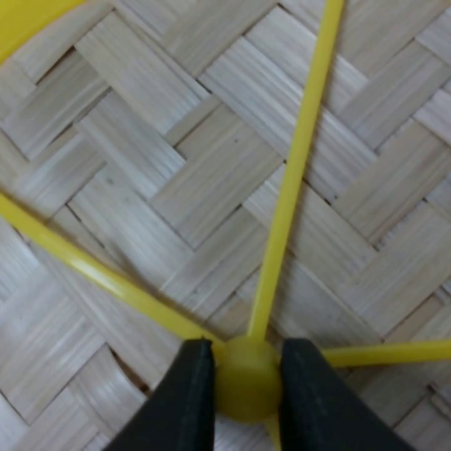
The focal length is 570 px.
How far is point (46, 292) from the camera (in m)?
0.133
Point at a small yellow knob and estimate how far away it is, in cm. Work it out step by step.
Location: (247, 371)
Edges: (248, 339), (248, 422)
Size in the image = 422 - 339 = 83 px
True size ≈ 1.6 cm
Depth = focal length × true size / size in the image = 570 × 1.6 / 83 = 11.0 cm
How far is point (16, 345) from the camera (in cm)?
13.1
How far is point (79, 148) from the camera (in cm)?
13.8
